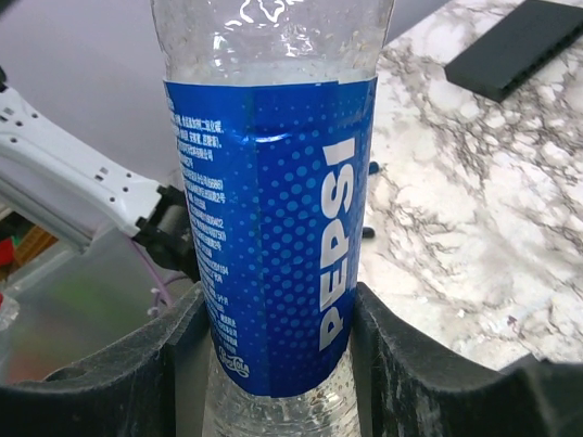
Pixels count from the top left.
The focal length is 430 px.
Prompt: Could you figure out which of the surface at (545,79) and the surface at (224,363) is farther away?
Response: surface at (545,79)

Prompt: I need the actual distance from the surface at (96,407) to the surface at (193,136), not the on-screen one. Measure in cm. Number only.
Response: 5.4

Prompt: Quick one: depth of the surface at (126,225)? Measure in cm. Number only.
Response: 47.6

